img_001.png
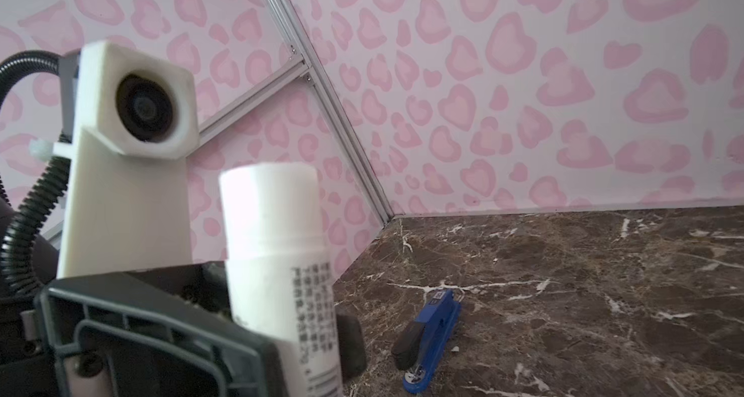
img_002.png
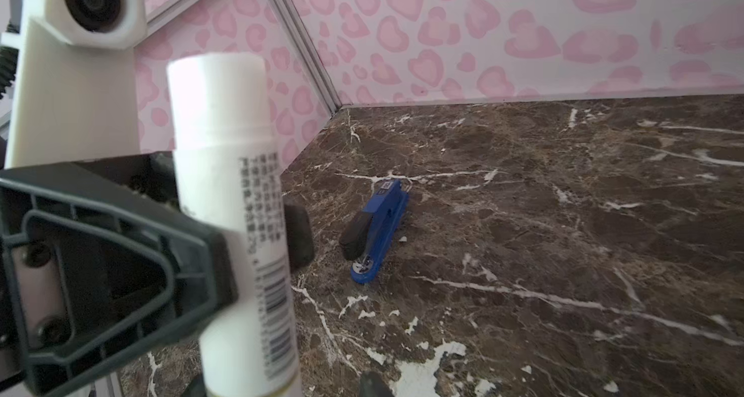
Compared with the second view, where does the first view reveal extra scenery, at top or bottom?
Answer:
top
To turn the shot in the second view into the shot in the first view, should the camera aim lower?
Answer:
no
